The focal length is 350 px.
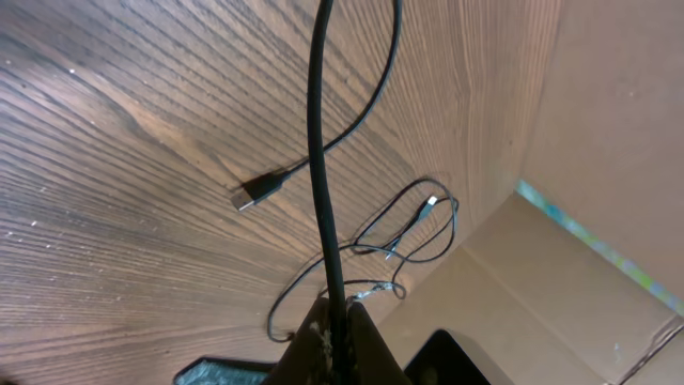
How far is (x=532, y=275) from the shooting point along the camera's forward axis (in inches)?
35.70

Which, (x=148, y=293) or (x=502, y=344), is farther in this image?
(x=502, y=344)

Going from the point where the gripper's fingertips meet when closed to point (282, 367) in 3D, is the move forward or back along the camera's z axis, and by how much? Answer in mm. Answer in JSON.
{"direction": "back", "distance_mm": 36}

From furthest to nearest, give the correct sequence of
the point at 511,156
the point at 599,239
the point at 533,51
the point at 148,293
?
1. the point at 599,239
2. the point at 511,156
3. the point at 533,51
4. the point at 148,293

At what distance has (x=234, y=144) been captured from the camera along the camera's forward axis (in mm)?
230

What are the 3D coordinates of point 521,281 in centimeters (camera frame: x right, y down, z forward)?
(46.9, 23.2, 91.1)

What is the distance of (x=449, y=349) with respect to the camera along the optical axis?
6.16 inches

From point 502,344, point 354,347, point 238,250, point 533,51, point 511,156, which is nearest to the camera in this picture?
point 354,347

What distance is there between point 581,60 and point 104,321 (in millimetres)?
588

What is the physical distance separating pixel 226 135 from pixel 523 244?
0.926 metres

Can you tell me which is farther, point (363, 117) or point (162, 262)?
point (363, 117)

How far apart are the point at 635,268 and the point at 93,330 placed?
1.011 m

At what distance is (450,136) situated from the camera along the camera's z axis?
440mm

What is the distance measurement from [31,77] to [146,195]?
0.283 feet

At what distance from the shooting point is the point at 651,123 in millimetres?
440

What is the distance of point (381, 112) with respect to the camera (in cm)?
31.1

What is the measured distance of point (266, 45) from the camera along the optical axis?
197 mm

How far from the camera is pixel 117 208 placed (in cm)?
20.4

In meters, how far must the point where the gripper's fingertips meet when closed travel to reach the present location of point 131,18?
0.151

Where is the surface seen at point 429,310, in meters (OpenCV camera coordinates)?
(0.239, 0.325, 0.965)

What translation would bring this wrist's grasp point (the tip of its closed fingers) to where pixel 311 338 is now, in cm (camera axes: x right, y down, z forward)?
(-0.5, -0.5, -2.6)

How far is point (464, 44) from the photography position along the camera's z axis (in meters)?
0.324

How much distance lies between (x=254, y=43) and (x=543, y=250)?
955mm

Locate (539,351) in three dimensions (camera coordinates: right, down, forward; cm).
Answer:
(48.9, 39.2, 85.8)

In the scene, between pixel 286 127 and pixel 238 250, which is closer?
pixel 286 127

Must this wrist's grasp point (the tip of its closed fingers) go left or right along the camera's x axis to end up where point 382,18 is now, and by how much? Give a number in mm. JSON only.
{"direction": "right", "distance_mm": 28}

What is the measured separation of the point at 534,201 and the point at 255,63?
0.920m
